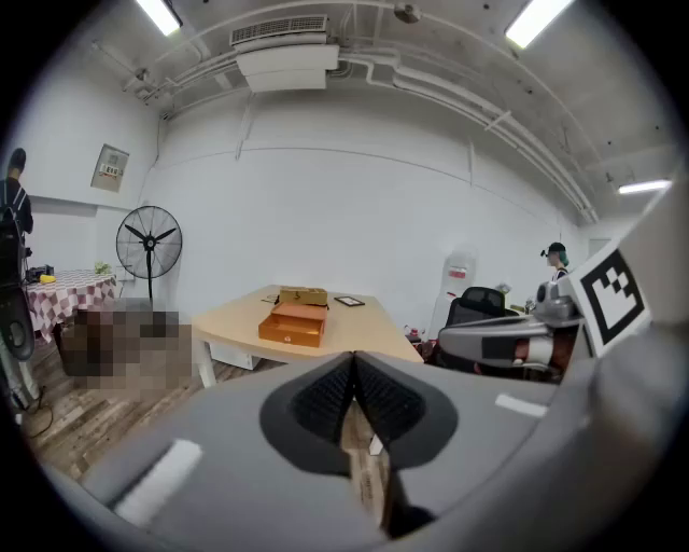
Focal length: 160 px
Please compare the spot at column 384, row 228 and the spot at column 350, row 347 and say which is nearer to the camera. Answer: the spot at column 350, row 347
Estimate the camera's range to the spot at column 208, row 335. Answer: 0.51 m
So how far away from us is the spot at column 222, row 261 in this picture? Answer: 1.45 m
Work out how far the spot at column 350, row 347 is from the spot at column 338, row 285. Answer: 0.92 m
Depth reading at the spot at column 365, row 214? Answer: 1.44 m
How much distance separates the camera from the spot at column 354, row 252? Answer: 1.47 m
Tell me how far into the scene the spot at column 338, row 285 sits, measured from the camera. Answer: 1.50 m
